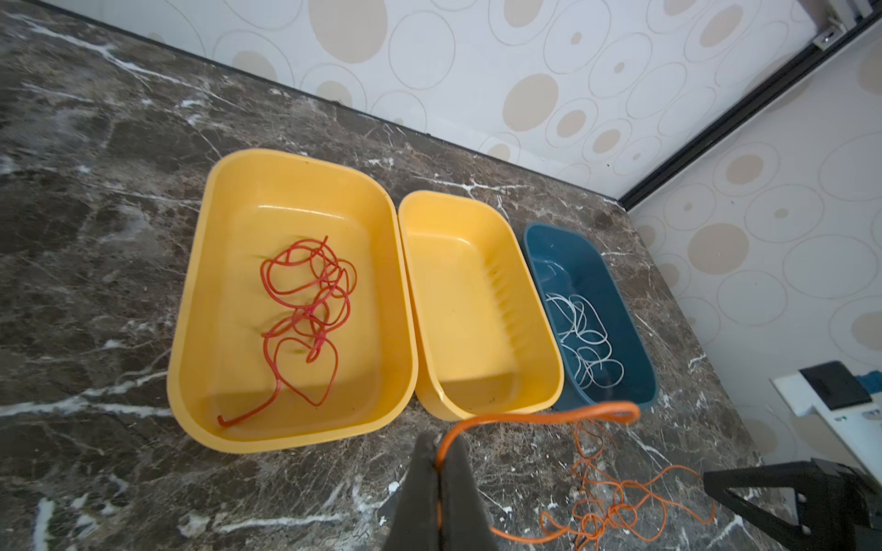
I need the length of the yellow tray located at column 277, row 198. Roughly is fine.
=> 246mm.
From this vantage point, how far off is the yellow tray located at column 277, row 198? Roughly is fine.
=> 327mm.
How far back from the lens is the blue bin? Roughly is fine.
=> 515mm.
